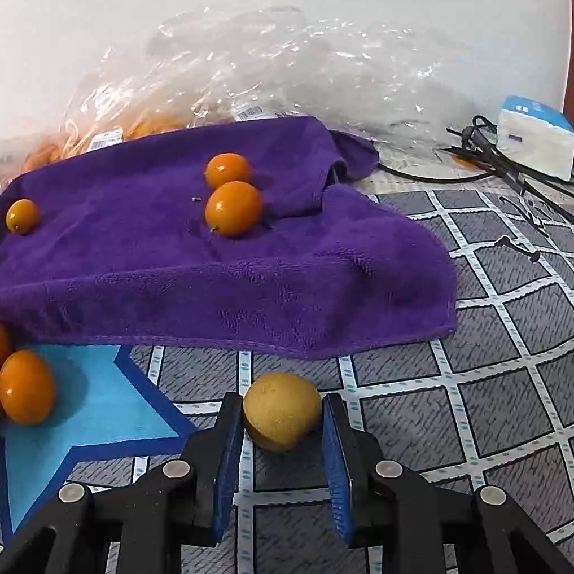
Which is the more faraway one, the purple towel at (123,260) or the yellow-green fruit at (283,405)? Between the purple towel at (123,260) and the yellow-green fruit at (283,405), the one lying at greater depth is the purple towel.
What's the grasp width for the yellow-green fruit at (283,405), in inches? Roughly is fine. Measured across, the yellow-green fruit at (283,405) comes to 1 inch.
